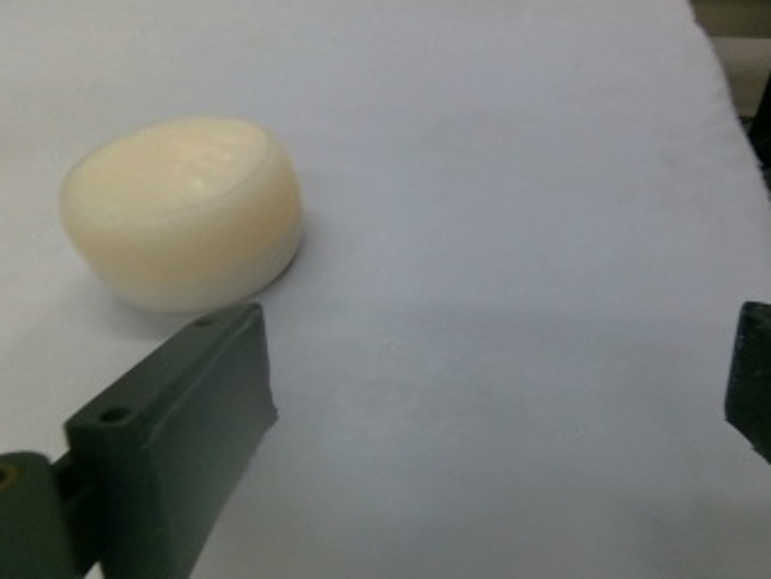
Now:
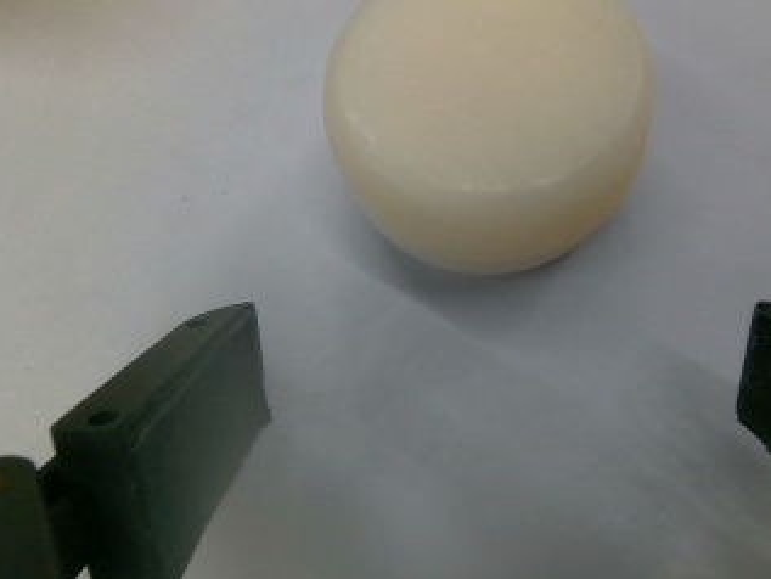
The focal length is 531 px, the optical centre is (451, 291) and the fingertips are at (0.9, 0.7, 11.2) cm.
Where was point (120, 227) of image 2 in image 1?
out of view
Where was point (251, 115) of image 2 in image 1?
[12, 277]
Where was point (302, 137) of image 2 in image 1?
[60, 278]
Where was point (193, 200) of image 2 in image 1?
out of view
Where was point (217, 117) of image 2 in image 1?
out of view
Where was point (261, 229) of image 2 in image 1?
[26, 344]
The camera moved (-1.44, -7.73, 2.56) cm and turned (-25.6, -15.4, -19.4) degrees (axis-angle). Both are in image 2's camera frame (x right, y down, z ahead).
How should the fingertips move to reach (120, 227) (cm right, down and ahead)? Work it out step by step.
Match in image 1: out of view, so can't triangulate
Depth ≈ 13.5 cm
Right of the camera = (x - centre x) · depth / focal length = (120 - 451) · 13.5 / 531 = -8.4 cm
Down from the camera = (y - centre y) · depth / focal length = (227 - 291) · 13.5 / 531 = -1.6 cm
Offset = (right, down, depth) - fingertips = (-8.4, -1.6, 13.5) - (0.9, 0.7, 11.2) = (-9.3, -2.3, 2.3) cm
Between the fingers? no
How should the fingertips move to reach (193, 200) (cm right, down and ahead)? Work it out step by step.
Match in image 1: out of view, so can't triangulate
Depth ≈ 13.6 cm
Right of the camera = (x - centre x) · depth / focal length = (193 - 451) · 13.6 / 531 = -6.6 cm
Down from the camera = (y - centre y) · depth / focal length = (200 - 291) · 13.6 / 531 = -2.3 cm
Offset = (right, down, depth) - fingertips = (-6.6, -2.3, 13.6) - (0.9, 0.7, 11.2) = (-7.5, -3.0, 2.4) cm
Between the fingers? no
